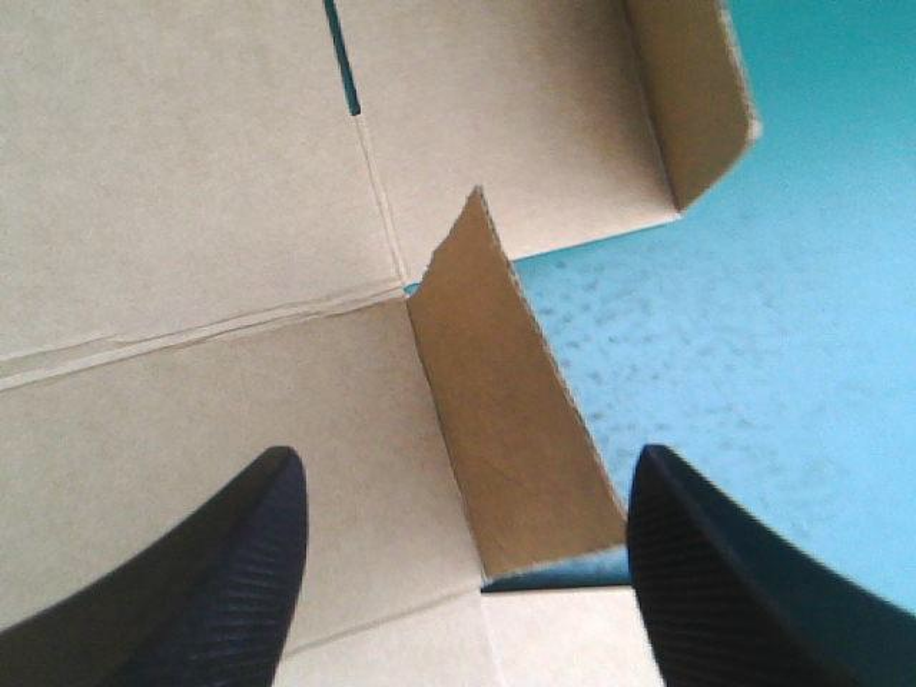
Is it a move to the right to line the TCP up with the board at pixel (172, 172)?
No.
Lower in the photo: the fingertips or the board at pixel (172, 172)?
The fingertips.
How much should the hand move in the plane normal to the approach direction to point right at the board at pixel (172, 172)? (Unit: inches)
Left by 3.6 in; up by 1.4 in.
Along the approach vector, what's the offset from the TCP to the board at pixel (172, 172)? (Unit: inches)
4.7 in.
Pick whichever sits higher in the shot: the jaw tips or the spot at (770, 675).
The jaw tips.
